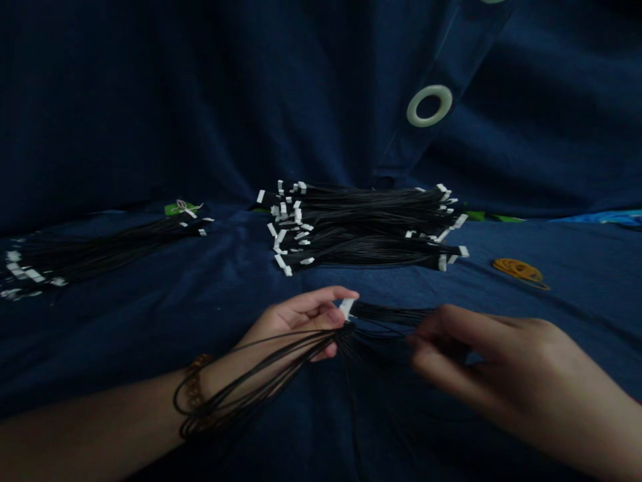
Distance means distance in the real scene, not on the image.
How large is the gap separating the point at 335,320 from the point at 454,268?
294 mm

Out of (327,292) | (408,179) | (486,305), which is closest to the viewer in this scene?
(327,292)

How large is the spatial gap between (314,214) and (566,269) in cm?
43.4

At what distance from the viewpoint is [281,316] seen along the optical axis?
18.1cm

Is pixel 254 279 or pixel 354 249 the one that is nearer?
pixel 254 279

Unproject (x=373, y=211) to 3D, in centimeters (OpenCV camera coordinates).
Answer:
(8.9, -6.6, 37.0)

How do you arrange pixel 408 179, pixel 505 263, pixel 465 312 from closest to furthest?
pixel 465 312, pixel 505 263, pixel 408 179

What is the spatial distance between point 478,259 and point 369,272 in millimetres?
216

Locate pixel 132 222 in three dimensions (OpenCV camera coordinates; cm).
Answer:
(-39.3, -5.1, 41.9)

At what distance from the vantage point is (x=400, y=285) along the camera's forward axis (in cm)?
32.4

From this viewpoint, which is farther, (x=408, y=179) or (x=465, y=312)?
(x=408, y=179)

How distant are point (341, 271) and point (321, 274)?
3.4cm

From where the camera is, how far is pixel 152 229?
0.404m

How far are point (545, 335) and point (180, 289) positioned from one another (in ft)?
1.128

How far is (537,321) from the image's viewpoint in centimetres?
12.2

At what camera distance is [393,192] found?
1.318 ft

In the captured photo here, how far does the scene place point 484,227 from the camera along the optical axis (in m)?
0.528

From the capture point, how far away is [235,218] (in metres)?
0.472

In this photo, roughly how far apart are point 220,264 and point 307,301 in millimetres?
210

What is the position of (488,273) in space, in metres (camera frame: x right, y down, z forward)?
(0.271, 0.071, 0.362)

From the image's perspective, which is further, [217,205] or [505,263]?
[217,205]

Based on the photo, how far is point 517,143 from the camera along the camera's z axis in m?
0.448

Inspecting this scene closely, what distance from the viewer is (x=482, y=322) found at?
0.123m
